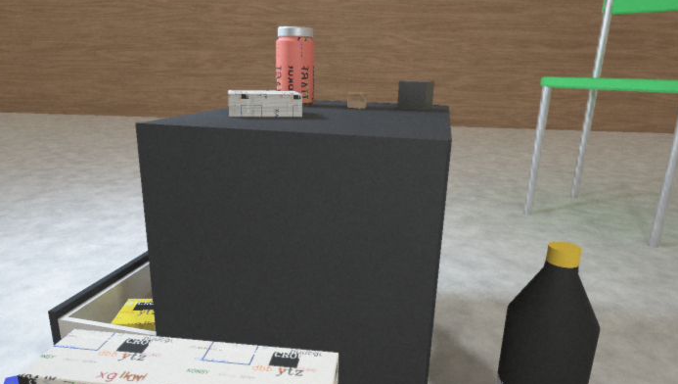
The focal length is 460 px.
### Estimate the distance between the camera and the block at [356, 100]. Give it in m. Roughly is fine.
Depth: 0.72m.

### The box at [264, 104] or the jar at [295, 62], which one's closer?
Going with the box.

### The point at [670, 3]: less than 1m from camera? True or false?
False.

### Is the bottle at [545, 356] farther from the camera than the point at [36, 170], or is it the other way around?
The point at [36, 170], it's more distant.

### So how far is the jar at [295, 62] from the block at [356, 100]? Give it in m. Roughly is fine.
~0.11m

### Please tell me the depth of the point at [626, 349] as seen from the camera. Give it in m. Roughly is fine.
It's 0.84m away.

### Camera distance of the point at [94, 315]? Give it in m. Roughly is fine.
Roughly 0.66m.

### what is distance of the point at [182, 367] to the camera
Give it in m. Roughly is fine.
Approximately 0.30m.

